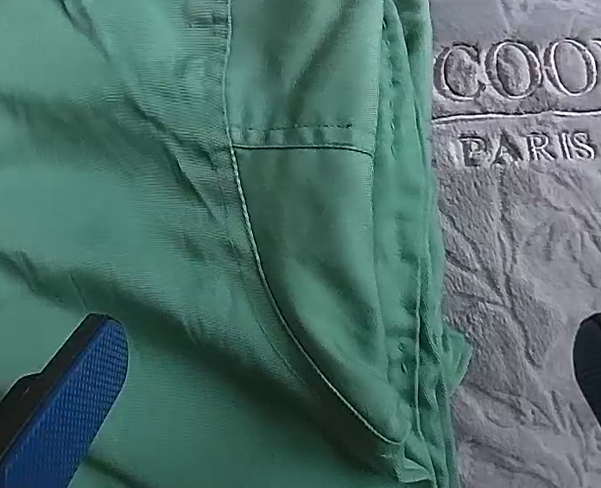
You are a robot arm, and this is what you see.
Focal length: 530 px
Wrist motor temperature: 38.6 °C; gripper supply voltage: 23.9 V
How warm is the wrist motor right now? The wrist motor is at 38.6 °C.
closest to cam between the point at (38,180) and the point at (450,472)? The point at (450,472).
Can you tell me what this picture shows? A wrinkled green garment with stitched seams lies beside a plush grey fabric with lettering on it, with blue and black gripper fingers at the edges.
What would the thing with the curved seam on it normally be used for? Wearing as clothing
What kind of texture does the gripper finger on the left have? Its blue surface has a fine, grid-like texture.
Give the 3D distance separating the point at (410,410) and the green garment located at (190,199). Roughly 11.4 centimetres.
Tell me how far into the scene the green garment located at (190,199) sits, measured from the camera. Roughly 20.3 centimetres.
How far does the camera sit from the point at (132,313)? Roughly 20.3 centimetres.
